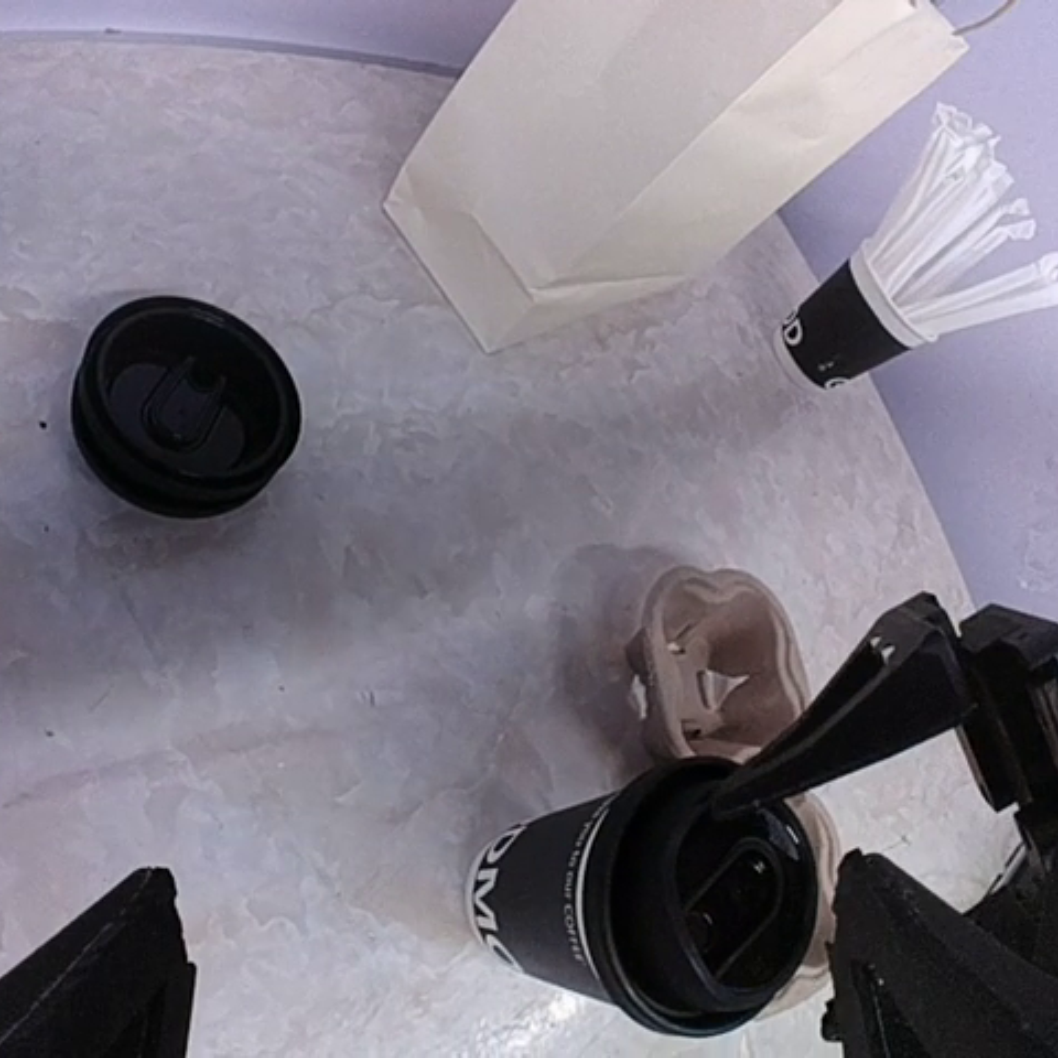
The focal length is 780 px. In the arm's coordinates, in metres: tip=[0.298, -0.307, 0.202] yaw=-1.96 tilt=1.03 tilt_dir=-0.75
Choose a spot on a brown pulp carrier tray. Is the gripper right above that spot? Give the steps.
Brown pulp carrier tray: pixel (719, 657)
Where the gripper would land: (230, 898)
Offset right in the picture: about 0.239 m
Offset up in the picture: about 0.122 m
Picture right, in the arm's axes = (cos(yaw), sin(yaw)) = (cos(-1.96), sin(-1.96)) = (-0.379, -0.925)
Picture up, in the arm's axes = (-sin(yaw), cos(yaw)) = (0.925, -0.379)
Move = offset right * picture right + offset up * picture up = 0.239 * (-0.379, -0.925) + 0.122 * (0.925, -0.379) = (0.022, -0.267) m
Goal = tip + move = (0.298, -0.307) + (0.022, -0.267) = (0.320, -0.574) m
Length of the move = sqrt(0.022^2 + (-0.267)^2) = 0.268 m
Lined up (within 0.02 m)? 0.268 >= 0.02, so no
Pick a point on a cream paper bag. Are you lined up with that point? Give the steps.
Cream paper bag: pixel (651, 144)
Where the gripper would land: (230, 898)
Offset right in the picture: about 0.098 m
Offset up in the picture: about 0.276 m
Picture right, in the arm's axes = (cos(yaw), sin(yaw)) = (cos(-1.96), sin(-1.96)) = (-0.379, -0.925)
Picture up, in the arm's axes = (-sin(yaw), cos(yaw)) = (0.925, -0.379)
Move = offset right * picture right + offset up * picture up = 0.098 * (-0.379, -0.925) + 0.276 * (0.925, -0.379) = (0.218, -0.195) m
Goal = tip + move = (0.298, -0.307) + (0.218, -0.195) = (0.516, -0.502) m
Length of the move = sqrt(0.218^2 + (-0.195)^2) = 0.292 m
Lined up (within 0.02 m)? 0.292 >= 0.02, so no
